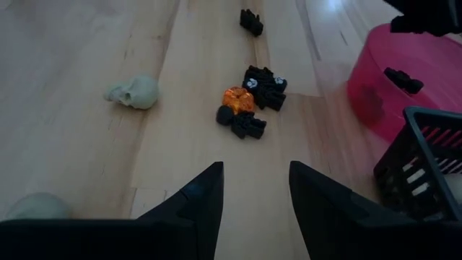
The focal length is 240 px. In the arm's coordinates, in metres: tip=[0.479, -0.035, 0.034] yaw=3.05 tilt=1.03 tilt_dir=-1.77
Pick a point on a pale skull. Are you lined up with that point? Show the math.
Pale skull: at (135, 94)
Where the gripper would land if lowered straight down: (240, 201)
Error right in the picture ≈ -0.072 m
Error up in the picture ≈ 0.059 m
Picture right, in the arm's axes = (cos(yaw), sin(yaw)) = (cos(3.05), sin(3.05)) = (-0.996, 0.091)
Picture up, in the arm's axes = (-sin(yaw), cos(yaw)) = (-0.091, -0.996)
Move = error right * picture right + error up * picture up = -0.072 * (-0.996, 0.091) + 0.059 * (-0.091, -0.996) = (0.066, -0.065) m
New position = tip + move = (0.479, -0.035) + (0.066, -0.065) = (0.545, -0.100) m
Distance to move = sqrt(0.066^2 + (-0.065)^2) = 0.093 m
Lined up (within 0.02 m)? 0.093 >= 0.02, so no
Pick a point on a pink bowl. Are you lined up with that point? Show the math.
Pink bowl: at (424, 55)
Where the gripper would land if lowered straight down: (240, 201)
Error right in the picture ≈ 0.170 m
Error up in the picture ≈ 0.137 m
Picture right, in the arm's axes = (cos(yaw), sin(yaw)) = (cos(3.05), sin(3.05)) = (-0.996, 0.091)
Picture up, in the arm's axes = (-sin(yaw), cos(yaw)) = (-0.091, -0.996)
Move = error right * picture right + error up * picture up = 0.170 * (-0.996, 0.091) + 0.137 * (-0.091, -0.996) = (-0.182, -0.121) m
New position = tip + move = (0.479, -0.035) + (-0.182, -0.121) = (0.297, -0.156) m
Distance to move = sqrt((-0.182)^2 + (-0.121)^2) = 0.219 m
Lined up (within 0.02 m)? 0.219 >= 0.02, so no
